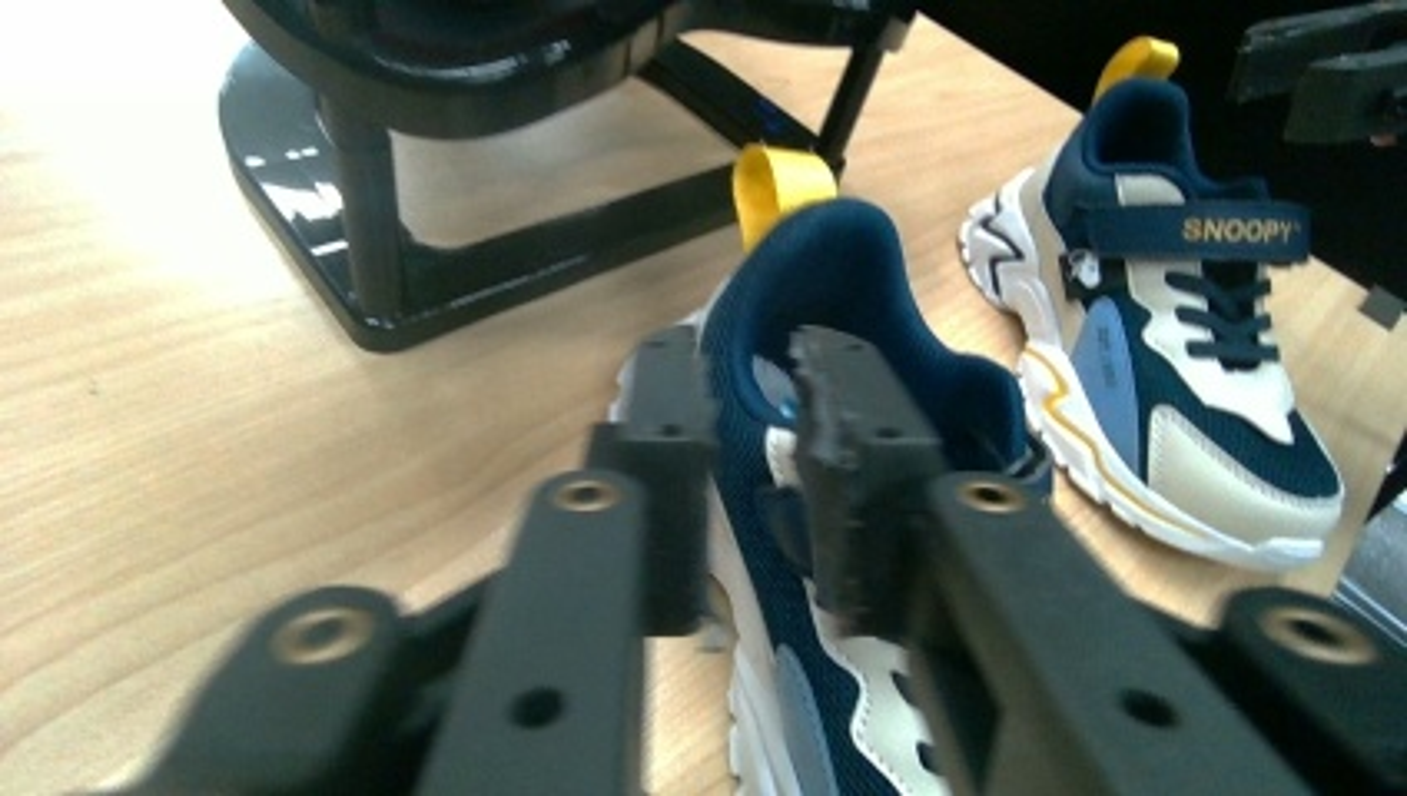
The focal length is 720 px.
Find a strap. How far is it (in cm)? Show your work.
Location: (1202, 230)
Edges: (1196, 203), (1196, 257)
Size in pixels = 257 - 203 = 54 px
Physical size ≈ 1.9 cm
Depth = focal length · physical size / size in pixels = 720 · 1.9 / 54 = 25.3 cm
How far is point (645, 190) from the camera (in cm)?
32.8
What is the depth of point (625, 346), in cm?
27.9
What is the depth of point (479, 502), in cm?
22.2
